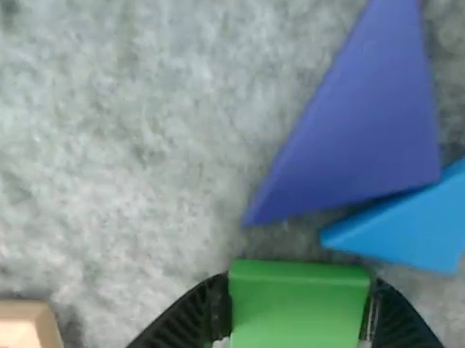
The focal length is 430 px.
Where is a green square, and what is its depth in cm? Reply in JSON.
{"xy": [292, 325], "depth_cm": 11.2}
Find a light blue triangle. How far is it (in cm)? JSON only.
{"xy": [424, 217], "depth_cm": 10.2}
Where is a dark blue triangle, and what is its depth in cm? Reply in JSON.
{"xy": [363, 127], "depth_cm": 9.2}
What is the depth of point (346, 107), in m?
0.090
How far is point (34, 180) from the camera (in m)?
0.108
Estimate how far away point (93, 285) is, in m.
0.122
